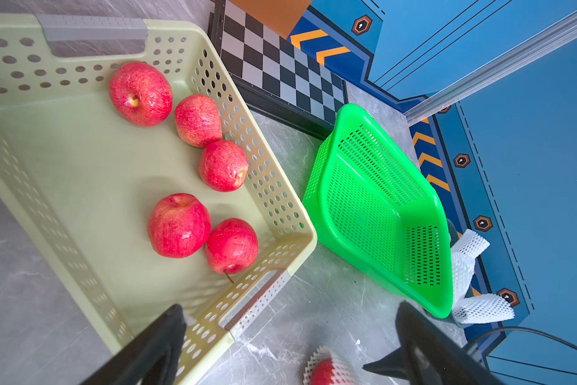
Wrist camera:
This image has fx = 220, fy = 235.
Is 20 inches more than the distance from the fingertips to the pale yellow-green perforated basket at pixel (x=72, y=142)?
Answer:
yes
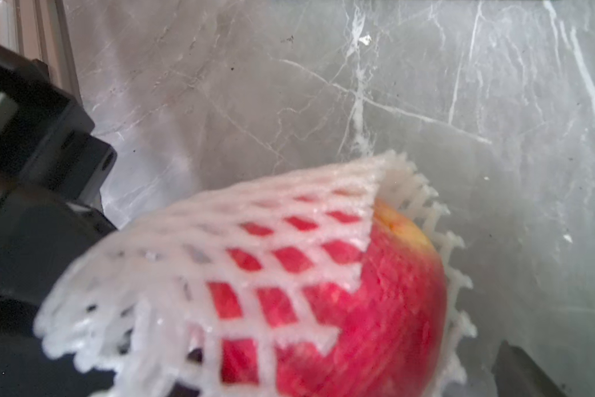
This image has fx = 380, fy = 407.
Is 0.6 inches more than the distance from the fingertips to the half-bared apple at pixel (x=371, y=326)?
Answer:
no
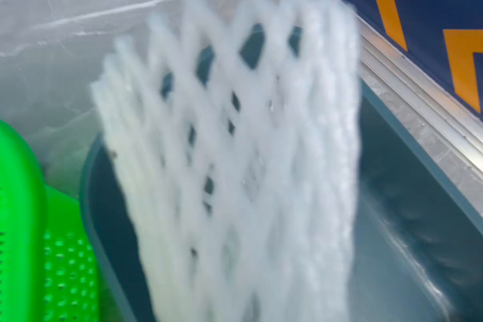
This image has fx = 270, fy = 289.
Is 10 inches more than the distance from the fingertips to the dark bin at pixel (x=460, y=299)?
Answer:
yes
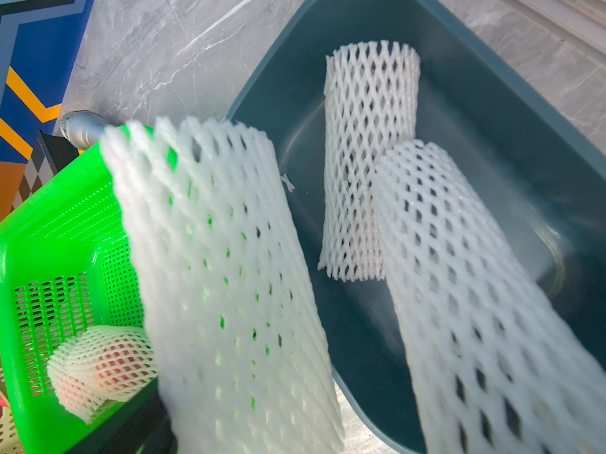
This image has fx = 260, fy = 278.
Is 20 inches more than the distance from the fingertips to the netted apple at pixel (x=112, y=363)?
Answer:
yes
